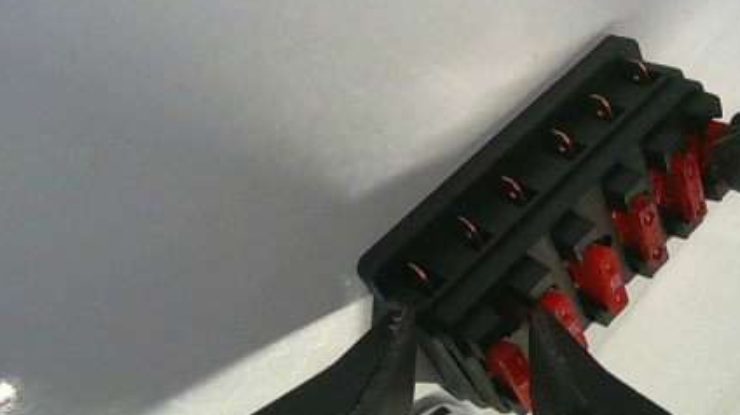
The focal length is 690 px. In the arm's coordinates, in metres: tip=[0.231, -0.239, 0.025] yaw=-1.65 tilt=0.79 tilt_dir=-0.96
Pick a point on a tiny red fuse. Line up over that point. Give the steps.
Tiny red fuse: at (508, 363)
Spot straight below the gripper: (443, 317)
Offset right in the image ≈ 0.004 m
Offset up in the image ≈ -0.006 m
Image right, in the arm's axes = (cos(yaw), sin(yaw)) = (cos(-1.65), sin(-1.65)) = (-0.079, -0.997)
Image up, in the arm's axes = (-sin(yaw), cos(yaw)) = (0.997, -0.079)
Move = offset right × image right + offset up × image up = 0.004 × (-0.079, -0.997) + (-0.006) × (0.997, -0.079) = (-0.006, -0.004) m
New position = tip + move = (0.231, -0.239) + (-0.006, -0.004) = (0.225, -0.243) m
Length of the move = √((-0.006)² + (-0.004)²) = 0.007 m
Lined up already (within 0.02 m)? 0.007 < 0.02, so yes
